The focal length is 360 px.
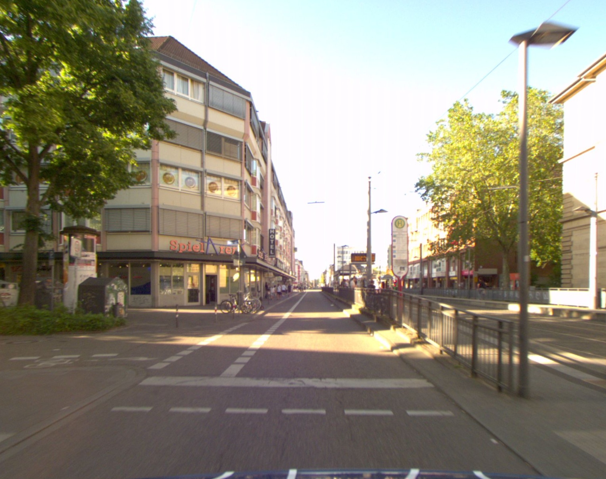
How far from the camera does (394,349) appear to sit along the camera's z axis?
8.00 m

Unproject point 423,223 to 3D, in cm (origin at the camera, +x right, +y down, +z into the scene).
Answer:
(2432, -310, 7500)

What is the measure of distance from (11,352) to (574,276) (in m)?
32.5

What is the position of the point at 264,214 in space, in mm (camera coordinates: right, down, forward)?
(-4054, -2526, 38246)

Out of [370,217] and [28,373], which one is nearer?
[28,373]

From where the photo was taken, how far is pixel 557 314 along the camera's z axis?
16.1 m

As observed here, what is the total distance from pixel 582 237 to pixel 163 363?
29765 mm

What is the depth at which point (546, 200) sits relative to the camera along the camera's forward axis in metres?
32.9

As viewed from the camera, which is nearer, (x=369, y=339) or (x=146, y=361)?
(x=146, y=361)

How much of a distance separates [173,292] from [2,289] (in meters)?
10.9

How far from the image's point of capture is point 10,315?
11148 millimetres

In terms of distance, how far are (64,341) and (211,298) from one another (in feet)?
54.7

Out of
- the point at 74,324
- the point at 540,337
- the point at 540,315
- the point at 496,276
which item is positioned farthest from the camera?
the point at 496,276

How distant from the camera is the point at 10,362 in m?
7.25

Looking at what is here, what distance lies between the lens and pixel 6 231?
76.8 feet

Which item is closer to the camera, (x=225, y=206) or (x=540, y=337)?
(x=540, y=337)

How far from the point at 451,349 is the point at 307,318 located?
29.2ft

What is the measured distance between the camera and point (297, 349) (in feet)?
30.0

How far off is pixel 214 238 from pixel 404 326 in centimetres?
1939

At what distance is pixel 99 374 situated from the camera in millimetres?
6354

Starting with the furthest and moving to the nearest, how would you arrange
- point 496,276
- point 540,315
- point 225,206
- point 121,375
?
point 496,276 > point 225,206 > point 540,315 > point 121,375

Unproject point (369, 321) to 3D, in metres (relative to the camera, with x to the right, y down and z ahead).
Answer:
(2.46, 3.07, 13.24)

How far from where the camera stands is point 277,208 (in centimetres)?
5182
